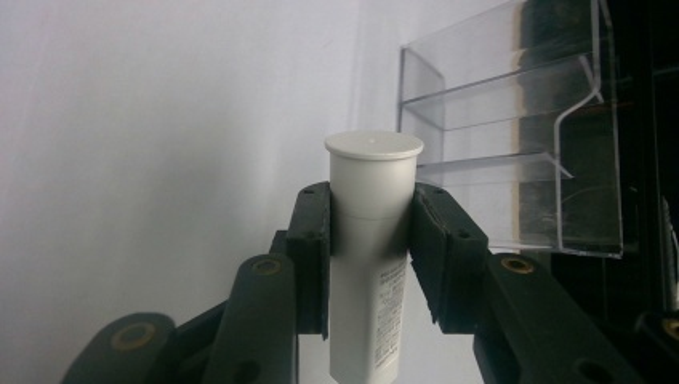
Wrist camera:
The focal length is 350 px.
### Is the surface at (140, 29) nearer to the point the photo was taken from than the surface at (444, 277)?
no

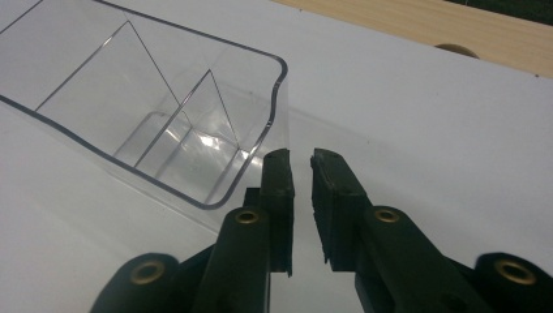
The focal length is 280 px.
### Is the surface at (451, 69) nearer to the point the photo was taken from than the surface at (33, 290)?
no

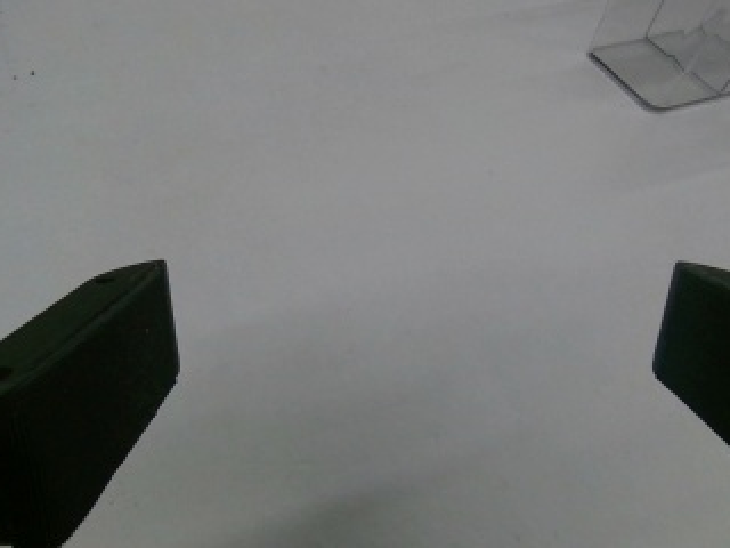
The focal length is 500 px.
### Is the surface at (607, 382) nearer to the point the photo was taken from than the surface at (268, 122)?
yes

